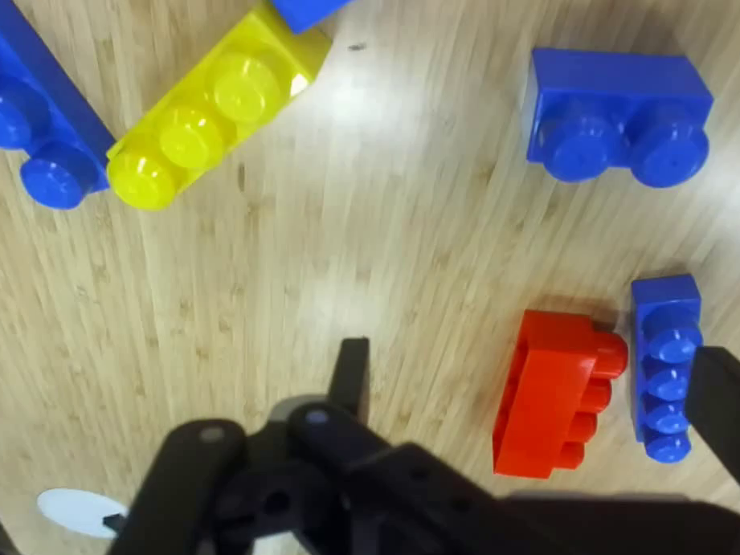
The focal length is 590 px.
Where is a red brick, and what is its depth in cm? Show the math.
Location: (552, 393)
Opposite edges: (505, 385), (602, 410)
Size in pixels = √((602 − 505)² + (410 − 385)²) = 100 px
Real size ≈ 5.8 cm
Distance = focal length × real size ÷ size in pixels = 590 × 5.8 ÷ 100 = 34.2 cm
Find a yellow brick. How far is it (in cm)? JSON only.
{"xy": [218, 110], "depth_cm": 21.8}
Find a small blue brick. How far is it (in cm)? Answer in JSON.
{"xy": [620, 81], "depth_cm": 21.6}
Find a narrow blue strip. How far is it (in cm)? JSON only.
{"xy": [665, 377], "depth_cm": 31.2}
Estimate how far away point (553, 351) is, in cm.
31.6
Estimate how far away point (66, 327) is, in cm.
38.4
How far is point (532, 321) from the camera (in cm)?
33.1
